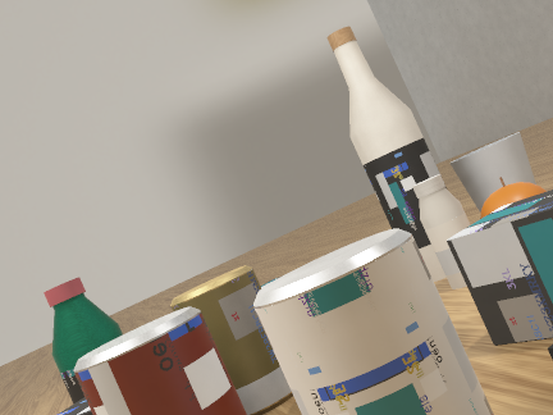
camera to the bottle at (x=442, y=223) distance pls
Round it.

0.67 m

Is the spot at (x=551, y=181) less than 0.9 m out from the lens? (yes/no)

No

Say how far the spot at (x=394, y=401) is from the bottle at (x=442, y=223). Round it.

0.43 m

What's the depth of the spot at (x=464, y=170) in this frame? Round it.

0.81 m

